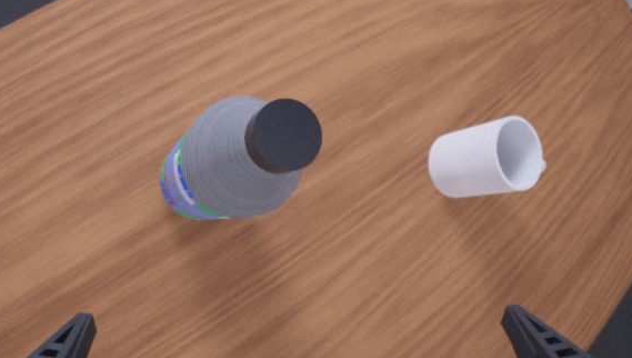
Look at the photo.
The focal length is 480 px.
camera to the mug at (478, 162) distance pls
The mug at (478, 162) sits about 0.409 m away.
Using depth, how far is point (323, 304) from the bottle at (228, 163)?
About 0.233 m apart.
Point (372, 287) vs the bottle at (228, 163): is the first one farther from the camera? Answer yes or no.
Yes
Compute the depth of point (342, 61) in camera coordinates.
Roughly 0.446 m.
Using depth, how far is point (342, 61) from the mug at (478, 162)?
0.156 m or so.
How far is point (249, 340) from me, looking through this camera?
About 0.385 m.
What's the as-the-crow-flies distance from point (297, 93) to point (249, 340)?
roughly 0.217 m
